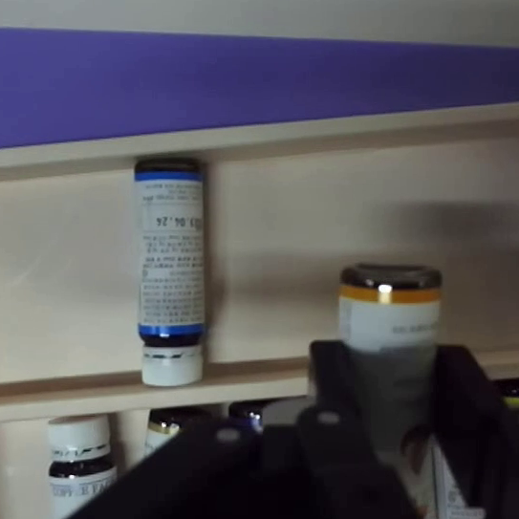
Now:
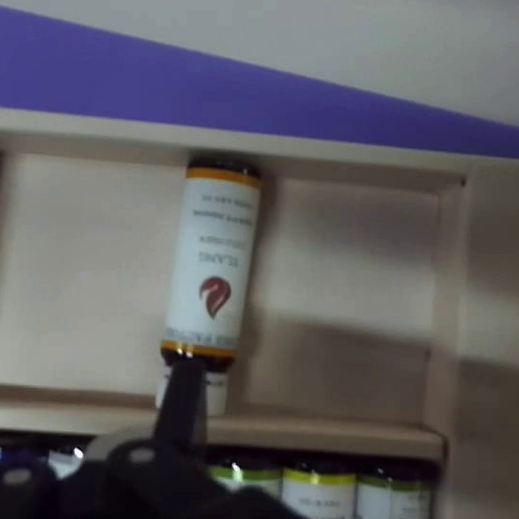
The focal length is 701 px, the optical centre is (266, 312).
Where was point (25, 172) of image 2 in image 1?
[226, 177]
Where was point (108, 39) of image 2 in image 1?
[276, 46]
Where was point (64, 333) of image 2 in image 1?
[284, 310]
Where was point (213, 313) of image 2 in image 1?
hidden
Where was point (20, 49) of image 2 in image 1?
[203, 70]
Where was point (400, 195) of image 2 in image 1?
out of view
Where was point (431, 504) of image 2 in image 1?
out of view
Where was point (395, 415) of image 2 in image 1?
out of view
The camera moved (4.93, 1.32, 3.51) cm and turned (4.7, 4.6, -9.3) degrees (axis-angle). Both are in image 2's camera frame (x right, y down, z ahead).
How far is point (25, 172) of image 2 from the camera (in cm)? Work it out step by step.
Same point in image 1: (226, 177)
Lens distortion: small
Corrected for the turn = (226, 177) rotated by (-4.7, -4.6, 9.3) degrees = (188, 226)
Parallax in x = 188 - 25 = 163 px
Pixels from centre = 188 - 266 = -78 px
Depth = (focal length * move right - pixels from centre * move ahead) / parallax = (701 * 4.93 - (-78) * 3.51) / 163 = (3455.93 - (-273.78)) / 163 = 3729.71 / 163 = 22.9 cm
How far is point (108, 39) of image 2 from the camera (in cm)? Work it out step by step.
Same point in image 1: (276, 46)
Lens distortion: small
Corrected for the turn = (276, 46) rotated by (-4.7, -4.6, 9.3) degrees = (258, 110)
Parallax in x = 258 - 108 = 150 px
Pixels from centre = 258 - 266 = -8 px
Depth = (focal length * move right - pixels from centre * move ahead) / parallax = (701 * 4.93 - (-8) * 3.51) / 150 = (3455.93 - (-28.08)) / 150 = 3484.01 / 150 = 23.2 cm
